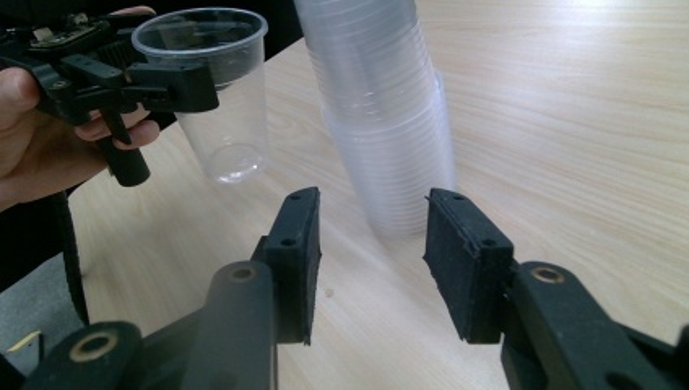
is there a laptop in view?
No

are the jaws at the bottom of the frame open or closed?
Open

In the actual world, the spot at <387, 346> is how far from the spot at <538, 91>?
24.9 centimetres.

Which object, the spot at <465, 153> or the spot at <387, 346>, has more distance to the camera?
The spot at <465, 153>.

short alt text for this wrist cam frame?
Gripper facing clear plastic cups

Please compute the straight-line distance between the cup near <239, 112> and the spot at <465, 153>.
17.5 centimetres.

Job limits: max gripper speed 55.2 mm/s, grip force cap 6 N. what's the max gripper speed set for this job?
The max gripper speed is 55.2 mm/s.

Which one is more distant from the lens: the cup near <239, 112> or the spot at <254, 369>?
The cup near <239, 112>.

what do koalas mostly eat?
Koalas mostly eat eucalyptus leaves.

